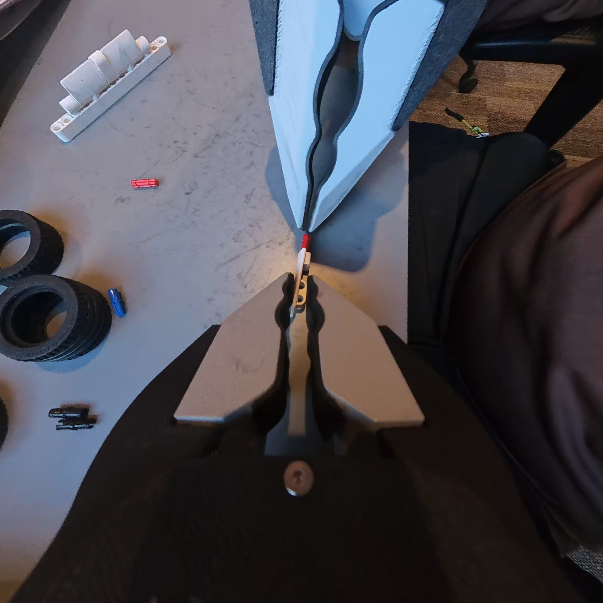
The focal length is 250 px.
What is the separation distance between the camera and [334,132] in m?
0.18

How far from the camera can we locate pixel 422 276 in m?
0.25

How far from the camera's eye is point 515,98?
41.77 inches

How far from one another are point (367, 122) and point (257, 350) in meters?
0.11

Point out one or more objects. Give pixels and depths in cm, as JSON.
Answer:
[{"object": "worktop", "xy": [202, 137], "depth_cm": 17.5}, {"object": "tyre", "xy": [53, 318], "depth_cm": 14.4}, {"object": "blue pin", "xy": [116, 302], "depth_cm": 14.3}, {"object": "small white beam", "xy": [301, 293], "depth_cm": 14.3}]

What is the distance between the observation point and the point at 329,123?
0.18 meters

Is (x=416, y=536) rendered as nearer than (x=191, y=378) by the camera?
Yes

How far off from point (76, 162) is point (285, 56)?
0.15 metres

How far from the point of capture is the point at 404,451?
0.06 metres

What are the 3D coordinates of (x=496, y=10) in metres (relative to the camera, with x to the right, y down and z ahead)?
(0.145, -0.217, 0.189)

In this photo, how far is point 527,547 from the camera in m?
0.04

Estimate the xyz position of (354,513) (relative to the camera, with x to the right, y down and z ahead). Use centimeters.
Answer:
(1.0, 3.8, 4.5)

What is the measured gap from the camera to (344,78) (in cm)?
19.0

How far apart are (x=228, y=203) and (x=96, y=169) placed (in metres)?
0.09

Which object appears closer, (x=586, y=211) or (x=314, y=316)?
(x=314, y=316)

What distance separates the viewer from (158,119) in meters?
0.18

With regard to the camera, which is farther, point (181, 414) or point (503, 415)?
point (503, 415)

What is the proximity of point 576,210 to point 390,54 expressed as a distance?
7.04 inches
